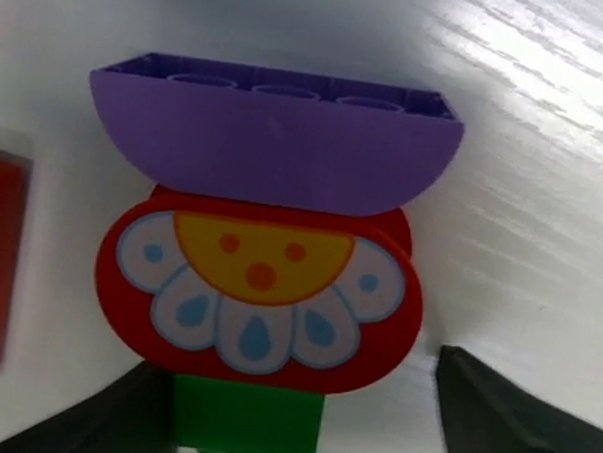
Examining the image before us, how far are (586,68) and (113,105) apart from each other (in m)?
0.09

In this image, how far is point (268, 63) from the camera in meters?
0.13

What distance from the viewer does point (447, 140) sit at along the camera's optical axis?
10.2 cm

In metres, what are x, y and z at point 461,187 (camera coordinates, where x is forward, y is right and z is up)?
(0.137, 0.036, 0.009)

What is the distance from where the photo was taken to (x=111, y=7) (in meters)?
0.13

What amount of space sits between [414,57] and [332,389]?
70 mm

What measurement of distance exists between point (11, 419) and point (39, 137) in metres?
0.08

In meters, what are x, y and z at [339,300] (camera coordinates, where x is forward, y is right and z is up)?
(0.113, 0.007, -0.014)

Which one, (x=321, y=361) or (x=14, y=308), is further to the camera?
(x=14, y=308)

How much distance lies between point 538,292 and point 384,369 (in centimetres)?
4.9

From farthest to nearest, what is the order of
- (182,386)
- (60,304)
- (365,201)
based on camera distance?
(60,304) → (182,386) → (365,201)

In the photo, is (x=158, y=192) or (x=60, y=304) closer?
(x=158, y=192)

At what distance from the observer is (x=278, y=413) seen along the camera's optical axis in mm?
129

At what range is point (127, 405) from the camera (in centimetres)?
10.3

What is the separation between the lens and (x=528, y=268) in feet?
0.47

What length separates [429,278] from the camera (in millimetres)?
145

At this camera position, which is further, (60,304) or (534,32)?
(60,304)

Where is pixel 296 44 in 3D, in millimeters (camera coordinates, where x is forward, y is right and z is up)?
(131, -1, 37)

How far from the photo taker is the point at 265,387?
0.414ft

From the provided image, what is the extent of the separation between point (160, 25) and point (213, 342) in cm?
6.6

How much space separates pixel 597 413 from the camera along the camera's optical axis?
0.15 metres

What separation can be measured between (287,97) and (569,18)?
0.06 metres

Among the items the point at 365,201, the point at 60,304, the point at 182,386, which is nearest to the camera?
the point at 365,201
